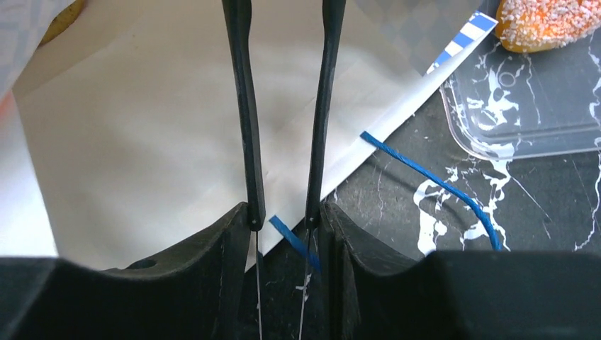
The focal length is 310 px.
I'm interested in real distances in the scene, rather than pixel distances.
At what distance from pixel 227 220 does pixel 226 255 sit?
0.051 ft

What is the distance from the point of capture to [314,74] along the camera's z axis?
219mm

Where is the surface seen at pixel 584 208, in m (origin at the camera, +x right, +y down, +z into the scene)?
(0.174, 0.022, 0.187)

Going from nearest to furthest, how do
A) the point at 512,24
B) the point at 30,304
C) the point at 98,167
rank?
the point at 30,304, the point at 512,24, the point at 98,167

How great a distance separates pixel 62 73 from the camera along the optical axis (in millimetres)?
237

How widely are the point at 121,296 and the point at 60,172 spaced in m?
0.229

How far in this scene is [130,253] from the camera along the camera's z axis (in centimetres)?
20.4

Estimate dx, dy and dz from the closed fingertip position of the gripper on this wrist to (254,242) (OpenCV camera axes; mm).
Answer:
(-22, 27, 47)

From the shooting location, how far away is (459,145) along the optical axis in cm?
20.1

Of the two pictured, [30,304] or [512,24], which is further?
[512,24]

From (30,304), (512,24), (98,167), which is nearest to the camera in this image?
(30,304)

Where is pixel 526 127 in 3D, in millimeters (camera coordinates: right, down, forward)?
(148, -30, 199)

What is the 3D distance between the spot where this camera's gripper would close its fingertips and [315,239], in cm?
5.4

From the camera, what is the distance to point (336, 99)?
0.212 metres

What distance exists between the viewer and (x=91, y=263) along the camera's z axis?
205 millimetres

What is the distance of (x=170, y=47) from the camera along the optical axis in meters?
0.234

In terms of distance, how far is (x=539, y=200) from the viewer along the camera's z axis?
19.0 centimetres

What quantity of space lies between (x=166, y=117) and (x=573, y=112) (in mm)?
277

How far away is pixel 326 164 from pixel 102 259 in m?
0.163

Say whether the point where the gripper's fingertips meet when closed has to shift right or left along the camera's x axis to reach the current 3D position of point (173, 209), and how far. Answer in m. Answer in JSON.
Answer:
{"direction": "left", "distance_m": 0.078}

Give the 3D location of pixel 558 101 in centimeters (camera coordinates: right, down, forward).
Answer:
(17.1, -4.7, 20.1)

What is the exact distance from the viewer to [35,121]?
0.230 m

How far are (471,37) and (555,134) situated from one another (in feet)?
0.275

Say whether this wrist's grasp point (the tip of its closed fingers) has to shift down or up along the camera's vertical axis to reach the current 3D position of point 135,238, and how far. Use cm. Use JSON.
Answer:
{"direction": "down", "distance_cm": 2.7}

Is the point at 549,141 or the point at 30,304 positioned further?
the point at 549,141

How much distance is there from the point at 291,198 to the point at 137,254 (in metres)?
0.109

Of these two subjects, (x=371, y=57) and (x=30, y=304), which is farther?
(x=371, y=57)
